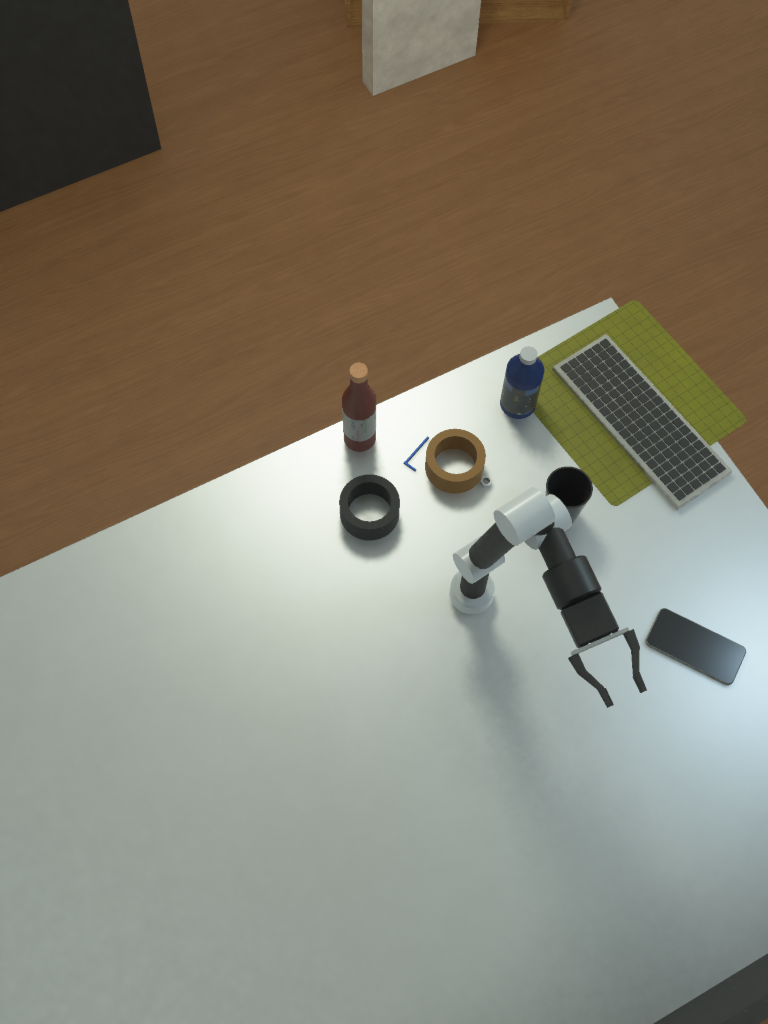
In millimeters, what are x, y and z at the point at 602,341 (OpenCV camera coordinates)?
(414, -323, 2273)

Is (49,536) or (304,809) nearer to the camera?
(304,809)

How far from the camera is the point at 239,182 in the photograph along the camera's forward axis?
3.546 meters

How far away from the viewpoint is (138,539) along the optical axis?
2.109 meters

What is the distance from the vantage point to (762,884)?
1870mm

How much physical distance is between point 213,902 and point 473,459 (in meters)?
0.881

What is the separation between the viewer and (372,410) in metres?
2.074

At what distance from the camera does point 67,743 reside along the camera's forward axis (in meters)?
1.953

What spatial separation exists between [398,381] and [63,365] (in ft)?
3.000

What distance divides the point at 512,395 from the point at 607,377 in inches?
8.23

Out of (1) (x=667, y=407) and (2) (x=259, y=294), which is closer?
(1) (x=667, y=407)

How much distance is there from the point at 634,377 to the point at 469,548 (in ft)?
1.843

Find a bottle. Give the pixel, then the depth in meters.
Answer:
[359,411], 2.059 meters

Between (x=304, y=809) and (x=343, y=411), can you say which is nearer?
(x=304, y=809)

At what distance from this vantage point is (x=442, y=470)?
2.119 metres

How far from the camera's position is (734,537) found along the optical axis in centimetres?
212.3

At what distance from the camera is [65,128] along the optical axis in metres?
3.346

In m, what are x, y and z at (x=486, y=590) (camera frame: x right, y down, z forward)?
(0.174, 0.133, 2.037)
